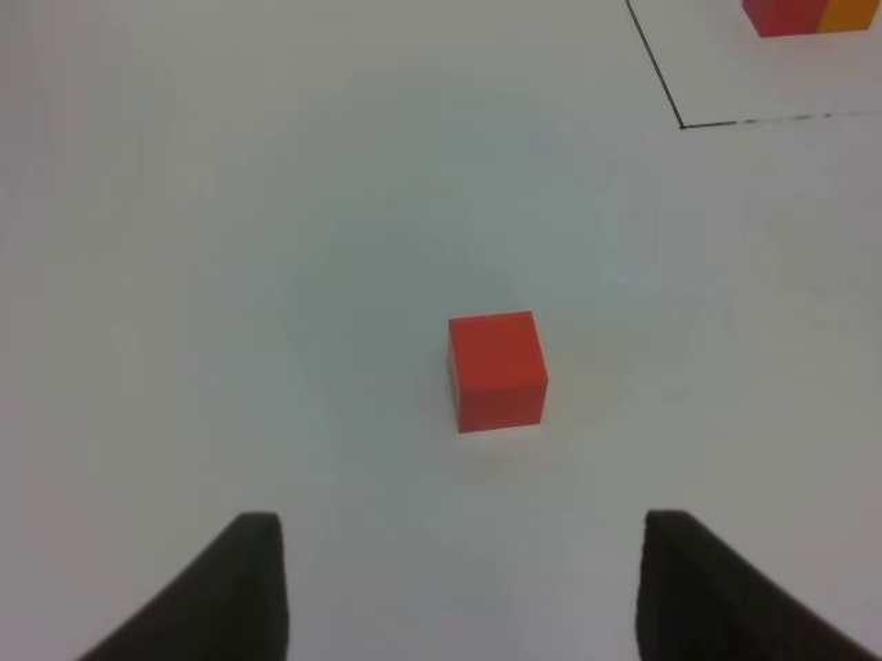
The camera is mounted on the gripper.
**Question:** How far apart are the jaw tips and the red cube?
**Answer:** 230 millimetres

